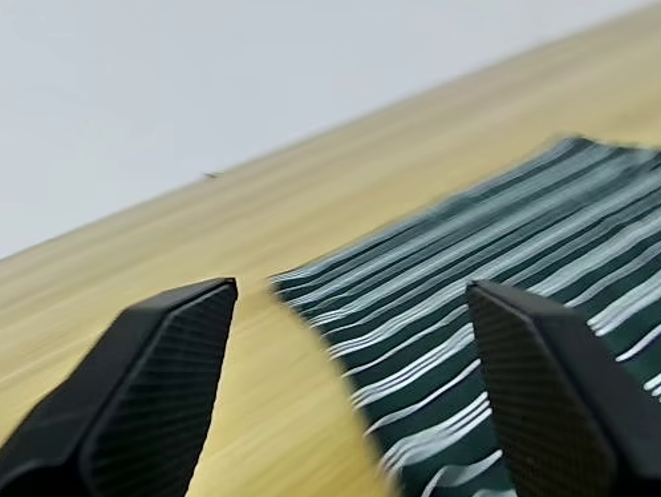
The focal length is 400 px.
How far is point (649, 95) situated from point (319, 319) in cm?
43.8

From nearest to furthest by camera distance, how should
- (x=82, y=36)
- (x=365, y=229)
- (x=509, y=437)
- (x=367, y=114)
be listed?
(x=509, y=437) < (x=365, y=229) < (x=82, y=36) < (x=367, y=114)

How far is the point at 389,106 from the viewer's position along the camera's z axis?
0.635 m

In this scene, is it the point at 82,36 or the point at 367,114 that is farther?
the point at 367,114

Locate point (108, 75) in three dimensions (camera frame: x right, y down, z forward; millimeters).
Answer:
(-270, -211, 496)

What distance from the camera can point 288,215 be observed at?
1.398 feet

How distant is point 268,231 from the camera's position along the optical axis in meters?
0.404

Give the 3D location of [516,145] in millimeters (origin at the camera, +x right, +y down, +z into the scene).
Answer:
(192, -106, 409)

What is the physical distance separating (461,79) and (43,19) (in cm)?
57.3

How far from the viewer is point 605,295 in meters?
0.211

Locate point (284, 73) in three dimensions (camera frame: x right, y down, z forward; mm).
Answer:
(-64, -245, 565)

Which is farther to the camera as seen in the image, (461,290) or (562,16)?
(562,16)

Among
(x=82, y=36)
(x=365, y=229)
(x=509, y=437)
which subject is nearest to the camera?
(x=509, y=437)

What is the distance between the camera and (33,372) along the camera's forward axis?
309 millimetres

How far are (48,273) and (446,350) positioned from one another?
463 millimetres

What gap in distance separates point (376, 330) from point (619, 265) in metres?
0.144

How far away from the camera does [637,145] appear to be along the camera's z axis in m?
0.339

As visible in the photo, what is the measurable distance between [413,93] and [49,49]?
0.486 m

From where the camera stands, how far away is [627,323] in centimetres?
19.1

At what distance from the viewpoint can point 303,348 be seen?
247mm

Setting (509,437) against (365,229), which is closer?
(509,437)

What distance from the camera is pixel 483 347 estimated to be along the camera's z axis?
3.49 inches

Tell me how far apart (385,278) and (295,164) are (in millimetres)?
317
